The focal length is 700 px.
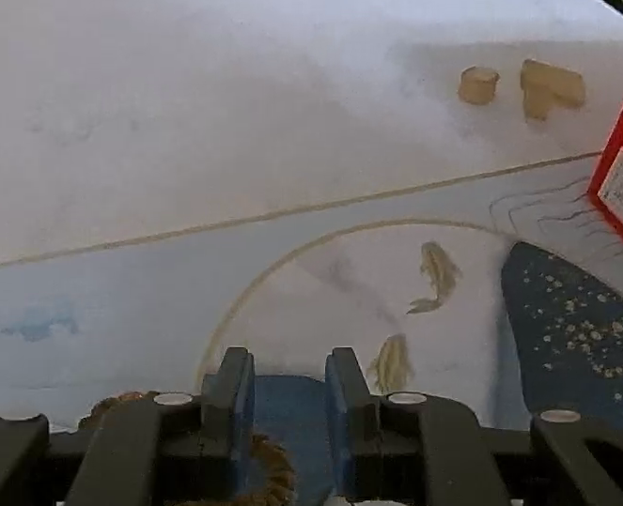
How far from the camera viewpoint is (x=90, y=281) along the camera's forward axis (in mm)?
317

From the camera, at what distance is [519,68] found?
1.732 ft

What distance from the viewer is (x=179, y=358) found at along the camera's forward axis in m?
0.296

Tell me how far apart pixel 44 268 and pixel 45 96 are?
0.475 feet

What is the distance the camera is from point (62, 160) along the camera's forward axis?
1.221 feet

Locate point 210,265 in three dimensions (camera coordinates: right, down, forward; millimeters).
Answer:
(-48, 6, 336)

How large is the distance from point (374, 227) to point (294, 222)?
43mm

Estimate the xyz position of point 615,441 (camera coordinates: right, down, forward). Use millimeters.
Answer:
(43, 27, 90)

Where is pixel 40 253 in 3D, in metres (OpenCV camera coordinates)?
(-0.130, 0.001, 0.323)

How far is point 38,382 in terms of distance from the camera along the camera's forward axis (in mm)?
274

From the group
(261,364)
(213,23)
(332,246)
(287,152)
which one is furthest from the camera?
(213,23)

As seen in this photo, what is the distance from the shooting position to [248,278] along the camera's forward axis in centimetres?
33.4

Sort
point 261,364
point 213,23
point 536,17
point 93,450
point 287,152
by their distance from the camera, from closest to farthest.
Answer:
point 93,450 < point 261,364 < point 287,152 < point 213,23 < point 536,17

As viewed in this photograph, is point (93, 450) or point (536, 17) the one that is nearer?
point (93, 450)

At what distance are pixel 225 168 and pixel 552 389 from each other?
208 millimetres

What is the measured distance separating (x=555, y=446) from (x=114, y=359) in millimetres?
233

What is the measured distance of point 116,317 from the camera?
304 mm

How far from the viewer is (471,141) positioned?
1.457 feet

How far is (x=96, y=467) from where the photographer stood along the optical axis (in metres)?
0.085

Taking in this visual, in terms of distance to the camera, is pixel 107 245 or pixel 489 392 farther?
pixel 107 245

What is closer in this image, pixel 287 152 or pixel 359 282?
pixel 359 282

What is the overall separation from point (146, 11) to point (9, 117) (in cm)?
16.0

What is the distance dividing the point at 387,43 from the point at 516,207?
0.187 metres
